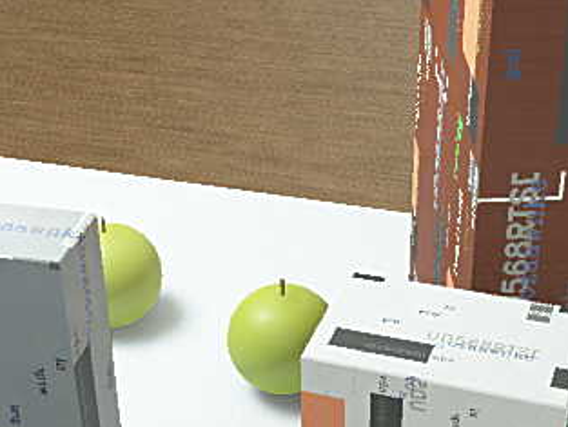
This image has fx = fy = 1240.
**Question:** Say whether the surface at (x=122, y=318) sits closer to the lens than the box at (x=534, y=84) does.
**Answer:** Nope

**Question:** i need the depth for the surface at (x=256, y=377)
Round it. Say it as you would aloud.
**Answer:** Sixty-six centimetres

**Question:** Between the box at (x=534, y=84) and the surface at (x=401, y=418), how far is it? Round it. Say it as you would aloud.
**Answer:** Thirteen centimetres

